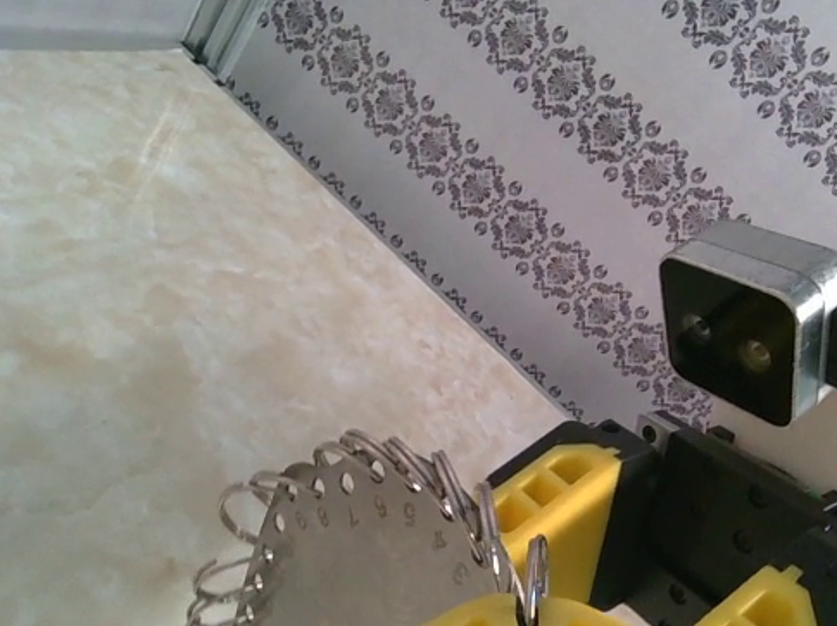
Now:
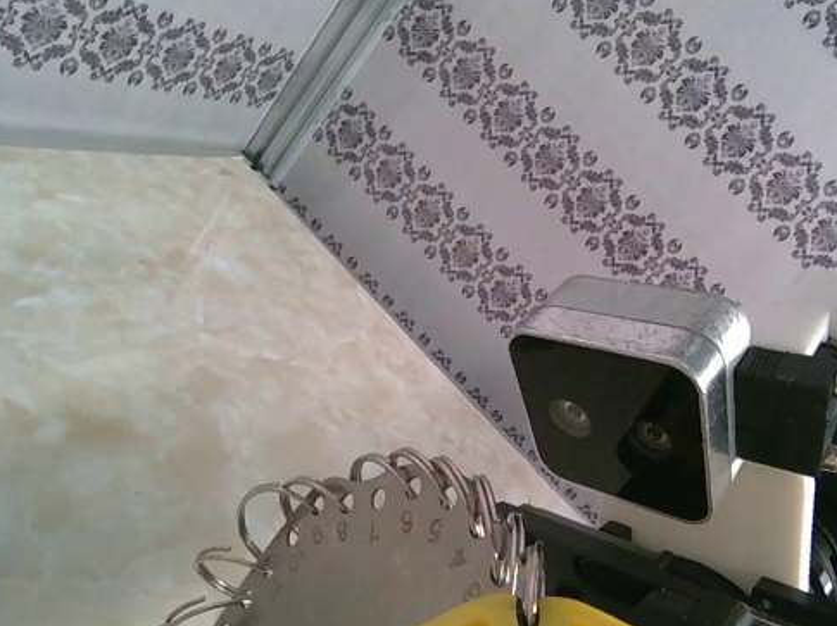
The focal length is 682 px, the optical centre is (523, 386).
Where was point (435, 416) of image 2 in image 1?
[412, 321]
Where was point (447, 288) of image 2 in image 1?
[418, 186]
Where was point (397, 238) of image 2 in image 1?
[359, 133]
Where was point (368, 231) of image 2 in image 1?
[326, 126]
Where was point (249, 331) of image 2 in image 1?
[207, 244]
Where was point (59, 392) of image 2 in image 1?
[6, 322]
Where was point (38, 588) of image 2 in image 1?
[10, 525]
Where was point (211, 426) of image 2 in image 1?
[175, 347]
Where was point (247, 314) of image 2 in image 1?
[203, 226]
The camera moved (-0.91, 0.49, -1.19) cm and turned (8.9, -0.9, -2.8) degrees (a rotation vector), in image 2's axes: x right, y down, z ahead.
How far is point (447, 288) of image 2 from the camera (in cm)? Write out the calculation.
Same point in image 1: (418, 186)
Lens distortion: small
With the camera's turn undone = (418, 186) rotated by (-8.9, 0.9, 2.8) degrees = (439, 293)
Parallax in x = 439 - 447 = -8 px, too small to triangulate
Depth: about 74.4 cm
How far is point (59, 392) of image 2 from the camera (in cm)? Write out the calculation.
Same point in image 1: (6, 322)
Lens distortion: too large to triangulate
Depth: about 36.2 cm
